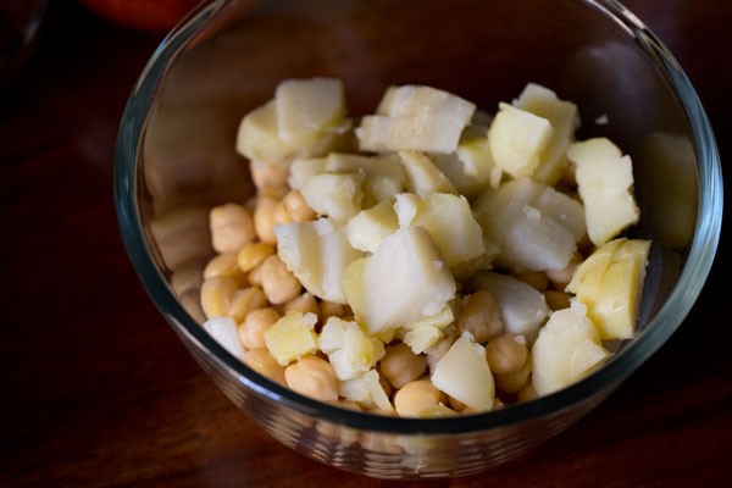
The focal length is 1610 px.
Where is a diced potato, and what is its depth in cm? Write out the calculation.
Position in the image: (416, 121)
Edges: (356, 131), (473, 111)
Size in pixels = sqrt((473 - 356)^2 + (131 - 111)^2) = 119 px
Actual size: about 2.9 cm
Distance from the camera = focal length * actual size / size in pixels = 1610 * 2.9 / 119 = 39.2 cm
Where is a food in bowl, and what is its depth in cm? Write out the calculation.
Position in the image: (423, 249)
Edges: (211, 242), (647, 253)
Size in pixels = sqrt((647 - 211)^2 + (253 - 242)^2) = 436 px
Actual size: about 10.3 cm
Distance from the camera = focal length * actual size / size in pixels = 1610 * 10.3 / 436 = 38.0 cm
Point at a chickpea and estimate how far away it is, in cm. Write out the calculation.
Position in the image: (312, 378)
Edges: (287, 366), (337, 392)
Size in pixels = sqrt((337 - 287)^2 + (392 - 366)^2) = 56 px
Actual size: about 1.3 cm
Distance from the camera = focal length * actual size / size in pixels = 1610 * 1.3 / 56 = 37.4 cm
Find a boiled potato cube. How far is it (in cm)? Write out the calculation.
Position in the image: (604, 188)
Edges: (593, 138), (614, 237)
Size in pixels = sqrt((614 - 593)^2 + (237 - 138)^2) = 101 px
Actual size: about 2.4 cm
Distance from the camera = focal length * actual size / size in pixels = 1610 * 2.4 / 101 = 38.3 cm
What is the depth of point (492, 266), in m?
0.39
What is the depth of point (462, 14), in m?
0.43
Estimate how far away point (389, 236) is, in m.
0.37
